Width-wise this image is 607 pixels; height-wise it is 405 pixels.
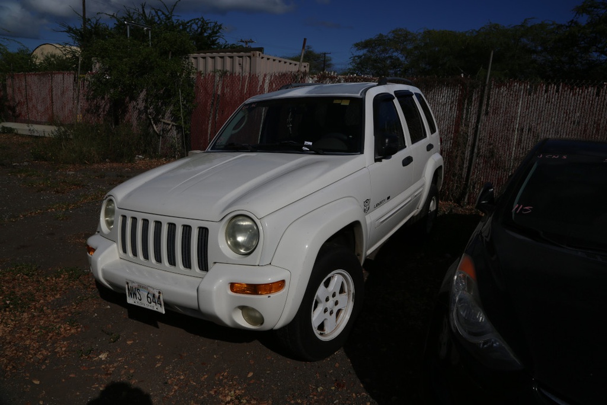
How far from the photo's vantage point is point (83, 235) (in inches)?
228

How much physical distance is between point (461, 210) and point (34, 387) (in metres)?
6.39

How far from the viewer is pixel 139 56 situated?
11703mm

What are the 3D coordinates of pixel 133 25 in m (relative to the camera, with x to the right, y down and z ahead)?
(-7.26, -7.55, 18.95)

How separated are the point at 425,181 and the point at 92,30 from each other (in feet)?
71.8

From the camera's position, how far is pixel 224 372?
10.2ft

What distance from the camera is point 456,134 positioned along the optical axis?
7629 millimetres

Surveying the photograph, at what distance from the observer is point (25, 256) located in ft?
16.7

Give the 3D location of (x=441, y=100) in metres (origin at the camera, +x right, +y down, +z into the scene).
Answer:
(2.38, -1.76, 7.66)

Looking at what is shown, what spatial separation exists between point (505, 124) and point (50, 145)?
10373mm

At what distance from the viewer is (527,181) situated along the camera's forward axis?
3133 mm

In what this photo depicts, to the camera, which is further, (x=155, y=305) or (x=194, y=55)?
(x=194, y=55)

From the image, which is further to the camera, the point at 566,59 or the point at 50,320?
the point at 566,59

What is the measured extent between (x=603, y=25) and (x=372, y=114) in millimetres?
22133

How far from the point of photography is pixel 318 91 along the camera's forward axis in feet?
14.5

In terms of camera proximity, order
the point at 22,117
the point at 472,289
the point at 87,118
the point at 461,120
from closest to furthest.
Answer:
the point at 472,289, the point at 461,120, the point at 87,118, the point at 22,117

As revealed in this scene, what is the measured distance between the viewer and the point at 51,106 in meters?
17.4

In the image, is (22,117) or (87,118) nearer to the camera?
(87,118)

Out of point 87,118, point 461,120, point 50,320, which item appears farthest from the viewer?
point 87,118

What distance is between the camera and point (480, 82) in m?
7.32

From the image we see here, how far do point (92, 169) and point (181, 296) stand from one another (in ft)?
28.8

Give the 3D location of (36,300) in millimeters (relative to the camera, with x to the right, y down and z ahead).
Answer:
(-2424, 893, 4039)

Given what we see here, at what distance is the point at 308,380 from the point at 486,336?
1.36 metres
